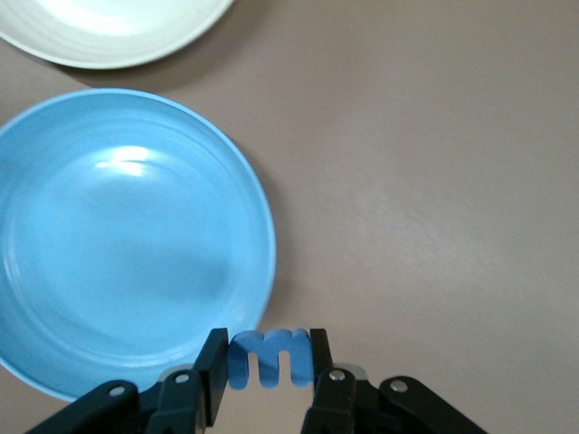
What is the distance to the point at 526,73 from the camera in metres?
0.253

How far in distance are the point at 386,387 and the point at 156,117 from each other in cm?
20.8

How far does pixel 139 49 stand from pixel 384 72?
0.555 ft

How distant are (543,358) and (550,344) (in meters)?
0.012

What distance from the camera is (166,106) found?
0.220m

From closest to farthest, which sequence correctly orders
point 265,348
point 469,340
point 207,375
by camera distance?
1. point 207,375
2. point 265,348
3. point 469,340

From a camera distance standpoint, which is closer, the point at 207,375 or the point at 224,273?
the point at 207,375

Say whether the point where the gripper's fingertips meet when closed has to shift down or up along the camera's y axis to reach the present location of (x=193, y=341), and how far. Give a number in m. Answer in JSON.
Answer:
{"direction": "down", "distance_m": 0.025}

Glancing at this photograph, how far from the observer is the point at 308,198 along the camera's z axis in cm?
25.2

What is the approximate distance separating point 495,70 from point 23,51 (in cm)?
33.5

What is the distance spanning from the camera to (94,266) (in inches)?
9.57

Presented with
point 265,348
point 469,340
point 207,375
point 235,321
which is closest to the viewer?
point 207,375

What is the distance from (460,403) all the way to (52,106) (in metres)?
0.351

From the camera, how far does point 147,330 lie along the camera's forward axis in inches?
9.64

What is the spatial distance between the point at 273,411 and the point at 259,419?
12mm

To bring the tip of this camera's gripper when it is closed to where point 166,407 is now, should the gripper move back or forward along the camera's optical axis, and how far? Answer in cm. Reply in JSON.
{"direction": "back", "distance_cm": 6.7}

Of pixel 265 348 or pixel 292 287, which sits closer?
pixel 265 348

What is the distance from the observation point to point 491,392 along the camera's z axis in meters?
0.261

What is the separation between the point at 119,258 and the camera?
0.243 metres

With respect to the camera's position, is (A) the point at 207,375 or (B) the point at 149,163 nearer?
(A) the point at 207,375

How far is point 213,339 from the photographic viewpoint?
14.7cm

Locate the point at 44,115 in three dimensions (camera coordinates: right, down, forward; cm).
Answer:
(-15.7, -6.6, 22.0)

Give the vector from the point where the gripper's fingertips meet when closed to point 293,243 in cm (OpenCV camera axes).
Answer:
(1.2, -4.2, 8.9)

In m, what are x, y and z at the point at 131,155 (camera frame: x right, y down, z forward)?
(-0.110, -0.044, 0.241)

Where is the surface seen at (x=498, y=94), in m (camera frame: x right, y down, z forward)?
(0.151, -0.091, 0.253)

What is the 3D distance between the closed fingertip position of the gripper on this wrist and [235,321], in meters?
0.080

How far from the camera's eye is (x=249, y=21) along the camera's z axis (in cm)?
24.6
